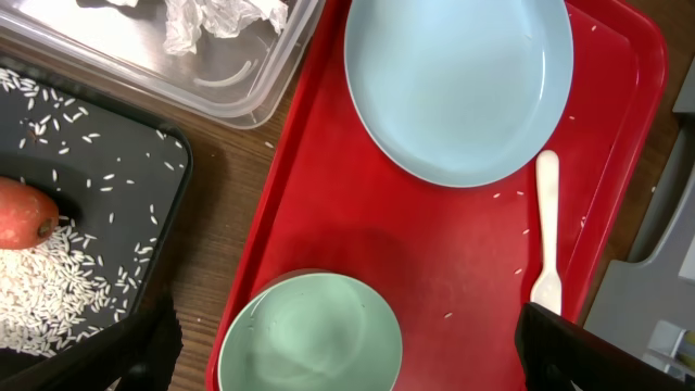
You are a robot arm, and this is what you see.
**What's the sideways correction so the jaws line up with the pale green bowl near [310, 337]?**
Left 1.1in.

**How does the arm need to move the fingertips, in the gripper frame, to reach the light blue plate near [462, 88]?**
Right 3.5in, then up 1.1in, then forward 8.5in.

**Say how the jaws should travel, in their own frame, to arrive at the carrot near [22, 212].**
Left 7.2in, then down 0.8in, then forward 3.9in.

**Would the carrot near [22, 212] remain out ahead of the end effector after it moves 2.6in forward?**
Yes.

